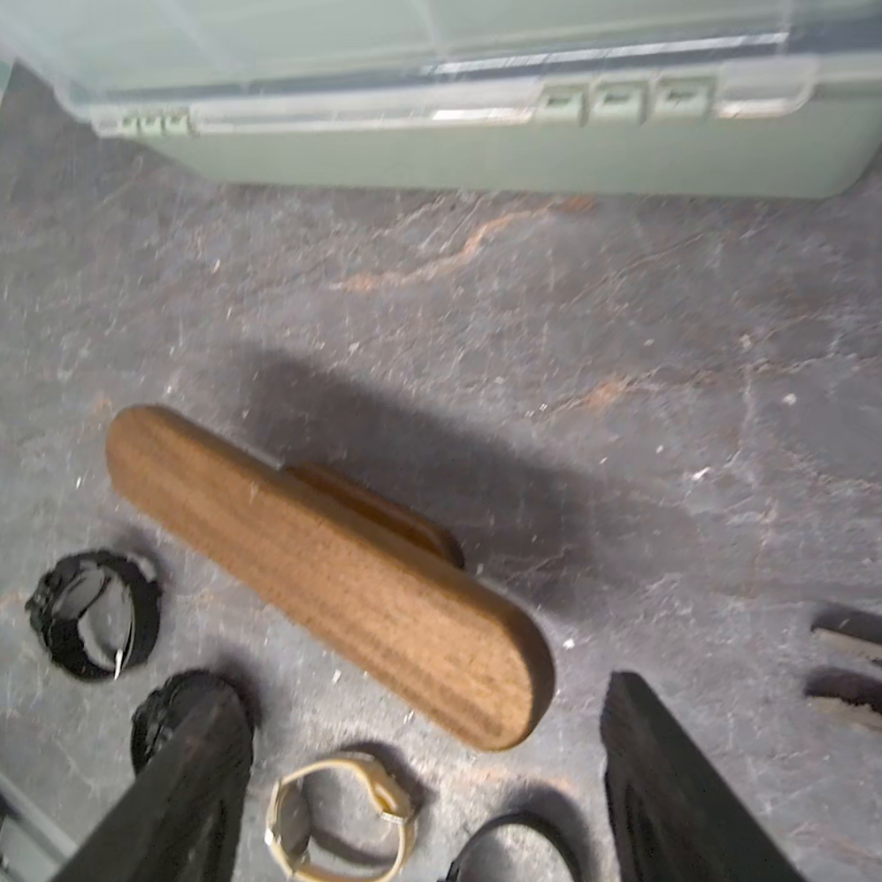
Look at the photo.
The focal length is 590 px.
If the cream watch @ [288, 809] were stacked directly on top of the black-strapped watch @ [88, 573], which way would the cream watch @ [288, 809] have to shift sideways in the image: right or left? left
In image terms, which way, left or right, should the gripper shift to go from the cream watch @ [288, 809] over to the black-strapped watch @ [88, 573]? left
